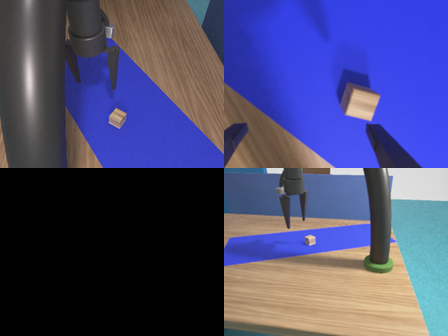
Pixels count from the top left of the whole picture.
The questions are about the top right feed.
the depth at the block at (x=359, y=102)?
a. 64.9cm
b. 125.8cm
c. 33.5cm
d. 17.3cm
d
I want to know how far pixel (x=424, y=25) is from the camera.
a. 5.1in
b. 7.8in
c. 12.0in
b
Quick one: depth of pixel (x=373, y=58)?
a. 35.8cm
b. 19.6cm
b
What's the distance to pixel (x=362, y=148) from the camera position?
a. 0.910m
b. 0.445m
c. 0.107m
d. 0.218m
d
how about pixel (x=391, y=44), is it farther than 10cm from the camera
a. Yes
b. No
a
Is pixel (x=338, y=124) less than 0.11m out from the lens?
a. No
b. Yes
a
